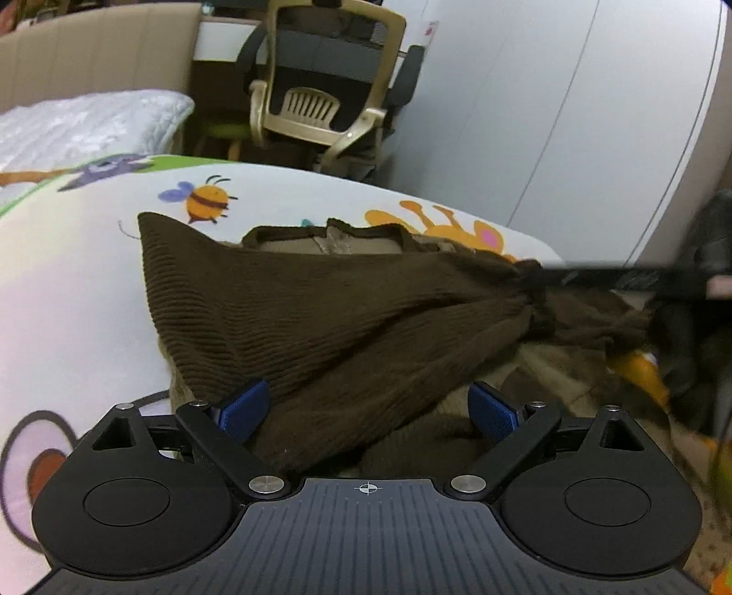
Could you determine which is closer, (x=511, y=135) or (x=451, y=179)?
(x=511, y=135)

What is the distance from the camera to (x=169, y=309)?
0.137 m

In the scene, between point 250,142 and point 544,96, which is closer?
point 544,96

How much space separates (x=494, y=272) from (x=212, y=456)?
22.3cm

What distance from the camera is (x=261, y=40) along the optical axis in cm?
89.2

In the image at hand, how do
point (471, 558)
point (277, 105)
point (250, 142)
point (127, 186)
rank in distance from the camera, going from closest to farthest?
point (471, 558)
point (127, 186)
point (277, 105)
point (250, 142)

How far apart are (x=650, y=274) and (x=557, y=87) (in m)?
0.905

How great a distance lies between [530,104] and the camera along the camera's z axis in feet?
2.700

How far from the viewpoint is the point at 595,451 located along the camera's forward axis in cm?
6.3

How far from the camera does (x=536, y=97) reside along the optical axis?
31.29 inches

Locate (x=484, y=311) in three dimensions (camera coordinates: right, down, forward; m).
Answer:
(0.071, 0.005, 0.202)

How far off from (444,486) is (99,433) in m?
0.089

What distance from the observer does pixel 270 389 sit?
5.70 inches

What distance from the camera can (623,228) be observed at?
0.641 metres

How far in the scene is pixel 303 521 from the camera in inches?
1.99

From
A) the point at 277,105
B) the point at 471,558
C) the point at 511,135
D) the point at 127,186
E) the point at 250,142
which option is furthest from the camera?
the point at 250,142

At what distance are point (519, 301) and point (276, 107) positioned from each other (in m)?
1.131

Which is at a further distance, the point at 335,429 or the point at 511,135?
the point at 511,135

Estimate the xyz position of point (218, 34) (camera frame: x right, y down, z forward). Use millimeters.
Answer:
(-535, -960, 849)

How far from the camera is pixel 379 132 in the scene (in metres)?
1.044

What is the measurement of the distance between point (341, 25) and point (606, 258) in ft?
3.408

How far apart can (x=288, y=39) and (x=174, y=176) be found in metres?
1.040

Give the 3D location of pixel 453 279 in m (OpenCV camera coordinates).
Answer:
(0.056, -0.016, 0.223)
